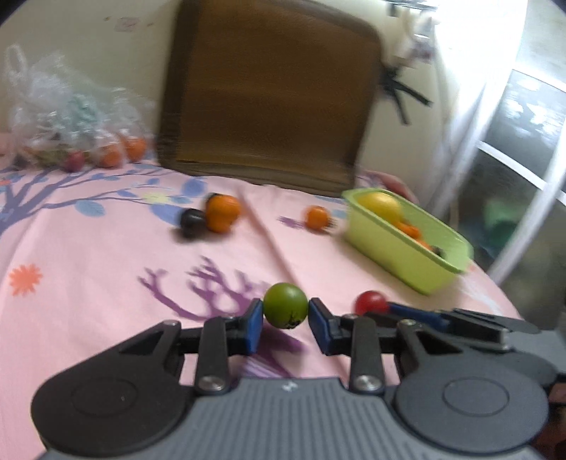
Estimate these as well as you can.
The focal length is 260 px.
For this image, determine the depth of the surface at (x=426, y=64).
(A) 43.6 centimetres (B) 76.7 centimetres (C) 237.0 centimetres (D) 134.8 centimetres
(A) 43.6 centimetres
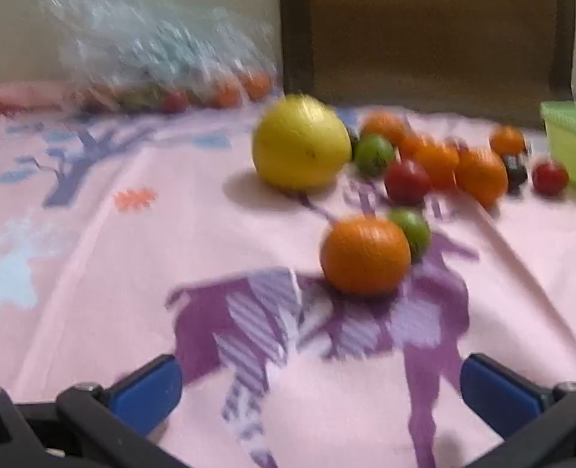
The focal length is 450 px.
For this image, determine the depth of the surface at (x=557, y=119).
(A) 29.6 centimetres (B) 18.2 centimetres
(A) 29.6 centimetres
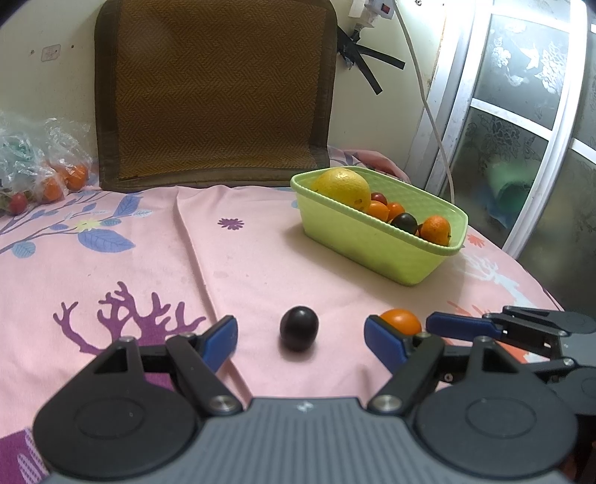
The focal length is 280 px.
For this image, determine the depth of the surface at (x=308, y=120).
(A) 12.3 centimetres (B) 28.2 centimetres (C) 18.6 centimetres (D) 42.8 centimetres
(D) 42.8 centimetres
